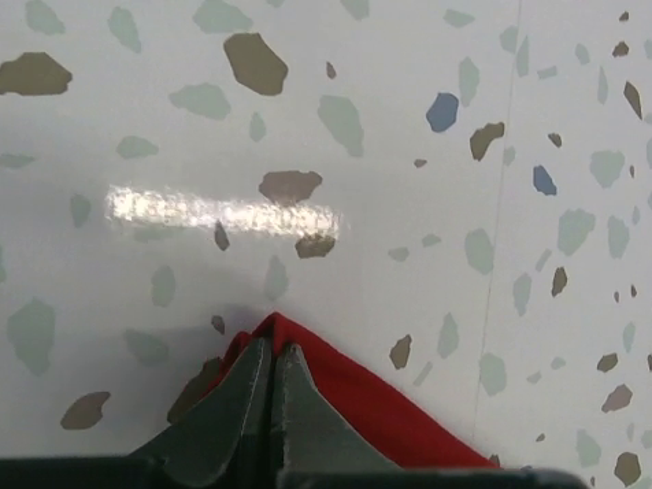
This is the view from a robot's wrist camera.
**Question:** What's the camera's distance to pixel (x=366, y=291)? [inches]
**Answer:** I'd estimate 7.3 in.

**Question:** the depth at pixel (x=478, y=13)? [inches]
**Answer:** About 7.9 in from the camera.

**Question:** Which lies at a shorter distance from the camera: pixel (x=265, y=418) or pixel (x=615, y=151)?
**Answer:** Pixel (x=265, y=418) is nearer.

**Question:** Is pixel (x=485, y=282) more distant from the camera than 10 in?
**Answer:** Nope

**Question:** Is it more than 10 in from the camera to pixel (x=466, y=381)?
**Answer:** Nope

